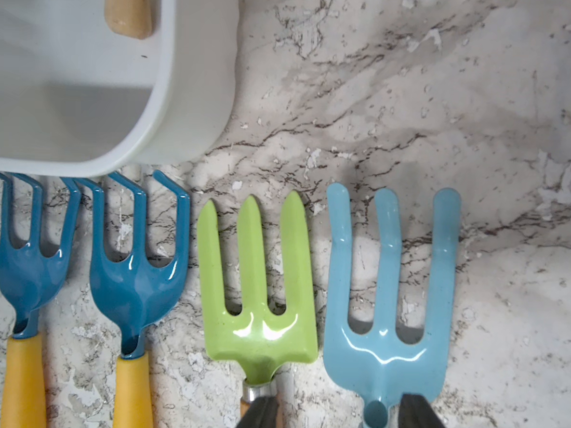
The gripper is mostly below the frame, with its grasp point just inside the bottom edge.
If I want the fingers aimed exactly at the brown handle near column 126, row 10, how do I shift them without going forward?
Go 109 millimetres to the left and 110 millimetres up.
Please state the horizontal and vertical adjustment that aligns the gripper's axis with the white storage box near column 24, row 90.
That's 193 millimetres to the left and 73 millimetres up.
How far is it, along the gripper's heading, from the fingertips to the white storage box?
Estimated 154 millimetres.
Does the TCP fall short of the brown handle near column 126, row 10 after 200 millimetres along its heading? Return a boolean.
false
